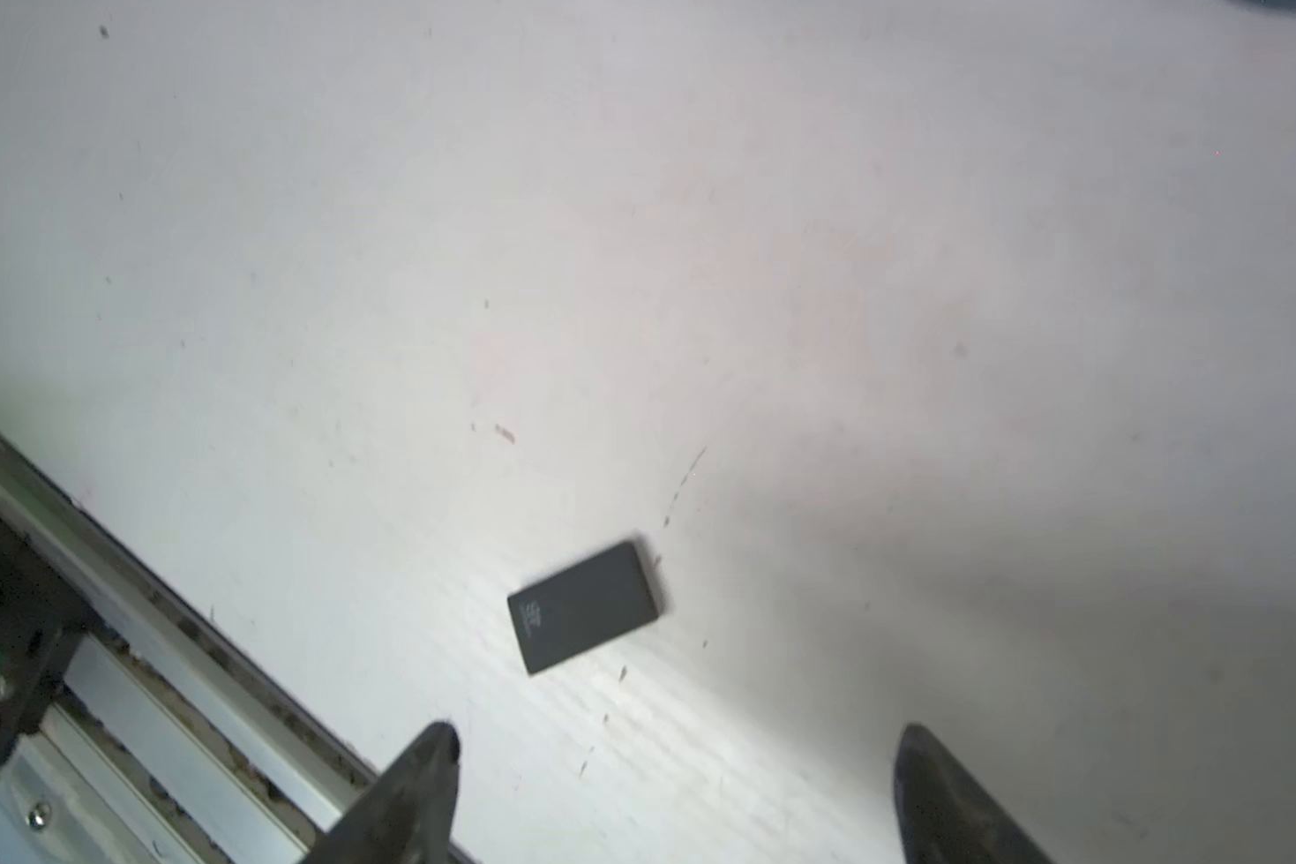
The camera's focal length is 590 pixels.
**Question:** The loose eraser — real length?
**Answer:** 0.046m

